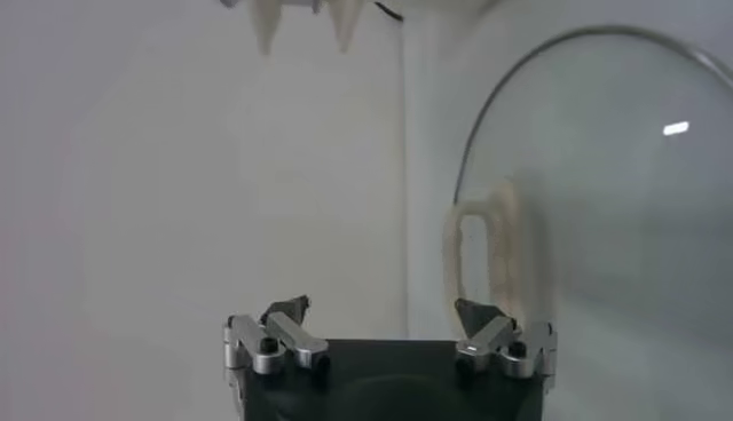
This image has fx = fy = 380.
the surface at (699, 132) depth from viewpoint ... 16.2 centimeters
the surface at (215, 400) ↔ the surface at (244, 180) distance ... 32.4 centimeters
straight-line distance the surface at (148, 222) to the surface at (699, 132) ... 59.0 centimeters
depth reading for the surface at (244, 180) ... 55.0 centimeters
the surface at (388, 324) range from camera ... 57.7 centimeters
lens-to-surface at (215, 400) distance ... 54.4 centimeters
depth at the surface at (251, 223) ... 55.1 centimeters
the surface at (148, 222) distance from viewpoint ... 53.2 centimeters
